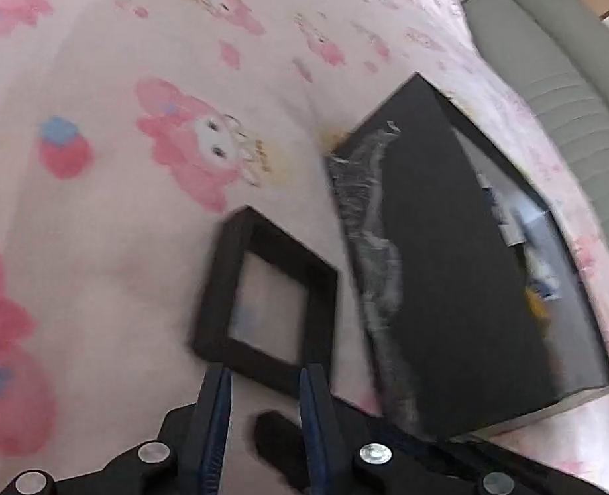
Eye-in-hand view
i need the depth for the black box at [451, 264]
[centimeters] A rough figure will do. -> About 21 cm
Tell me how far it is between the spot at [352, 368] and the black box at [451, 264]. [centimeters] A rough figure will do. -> About 8 cm
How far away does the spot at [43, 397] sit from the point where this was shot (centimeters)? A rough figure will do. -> About 10 cm
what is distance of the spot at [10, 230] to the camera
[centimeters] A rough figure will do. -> About 11 cm
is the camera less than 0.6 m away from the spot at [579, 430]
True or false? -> True
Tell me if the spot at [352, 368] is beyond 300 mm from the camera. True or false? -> False
